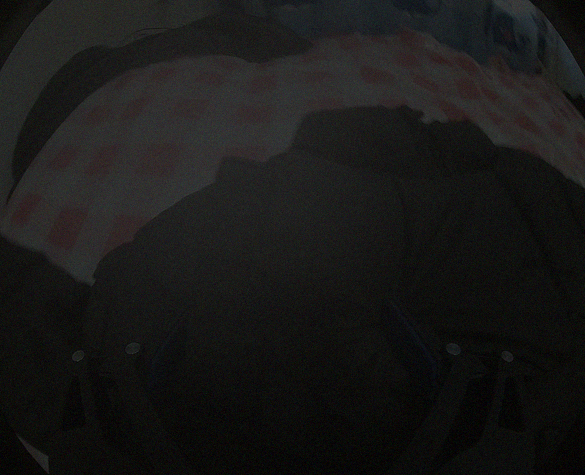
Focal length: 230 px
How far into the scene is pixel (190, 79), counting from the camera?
0.337 m
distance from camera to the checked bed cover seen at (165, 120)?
0.286 m
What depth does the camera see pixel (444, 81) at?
0.305 m
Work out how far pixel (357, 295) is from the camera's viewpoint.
0.107 m
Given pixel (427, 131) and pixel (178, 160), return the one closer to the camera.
Pixel (427, 131)
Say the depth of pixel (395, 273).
0.120 m
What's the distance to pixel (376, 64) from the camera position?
0.357 m
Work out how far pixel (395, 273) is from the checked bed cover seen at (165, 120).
0.373 m
